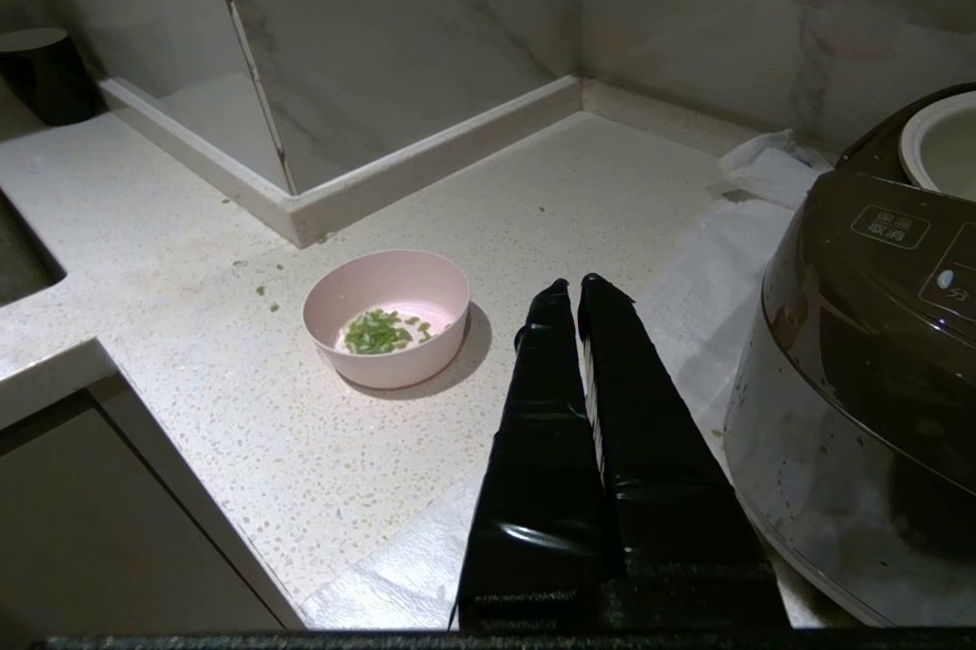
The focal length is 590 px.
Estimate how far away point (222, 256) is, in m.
0.537
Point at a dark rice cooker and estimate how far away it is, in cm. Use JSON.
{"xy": [907, 377], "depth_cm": 17.6}
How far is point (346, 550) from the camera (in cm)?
32.7
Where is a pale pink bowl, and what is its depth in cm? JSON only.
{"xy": [389, 357], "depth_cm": 37.8}
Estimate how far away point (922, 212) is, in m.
0.201
